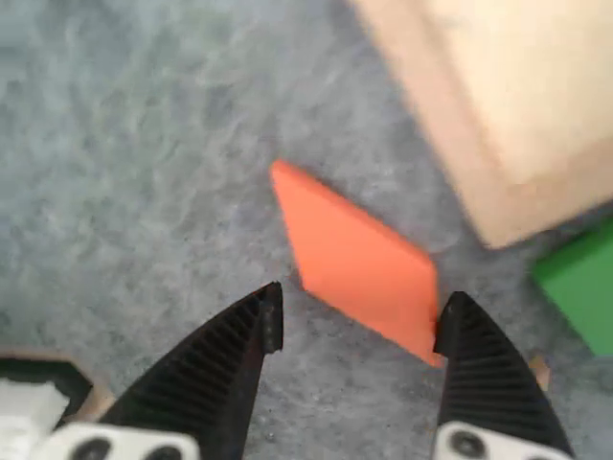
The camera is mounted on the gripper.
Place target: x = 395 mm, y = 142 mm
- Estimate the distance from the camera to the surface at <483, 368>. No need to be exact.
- 91 millimeters
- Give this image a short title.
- Gripper Reaching for Orange Parallelogram
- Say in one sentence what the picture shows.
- The picture shows a gripper with its fingers on either side of an orange parallelogram-shaped piece on a grey surface.
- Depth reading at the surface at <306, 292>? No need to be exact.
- 126 millimeters
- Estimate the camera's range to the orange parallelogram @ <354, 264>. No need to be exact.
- 108 millimeters
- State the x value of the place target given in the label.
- The x value of the place target is 395 mm.
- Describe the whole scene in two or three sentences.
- A dark two-fingered gripper reaches over a mottled grey surface, with a flat orange parallelogram between its fingertips. A light wooden object with a raised edge sits at the upper right, and part of a green piece shows below it. At the lower left is part of another object with a dark and a whitish area.
